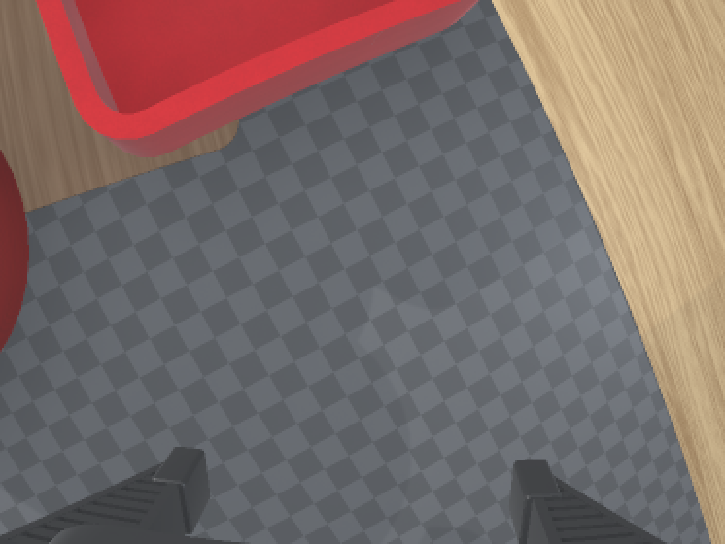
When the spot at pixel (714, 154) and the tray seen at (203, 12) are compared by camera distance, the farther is the spot at pixel (714, 154).
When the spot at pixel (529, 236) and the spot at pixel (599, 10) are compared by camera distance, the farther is the spot at pixel (599, 10).
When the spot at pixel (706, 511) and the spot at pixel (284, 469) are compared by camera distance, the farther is the spot at pixel (706, 511).
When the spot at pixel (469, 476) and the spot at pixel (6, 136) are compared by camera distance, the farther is the spot at pixel (469, 476).
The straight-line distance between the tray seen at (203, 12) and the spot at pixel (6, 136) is 0.07 metres.
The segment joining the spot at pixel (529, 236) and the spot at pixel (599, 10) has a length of 1.06 metres.
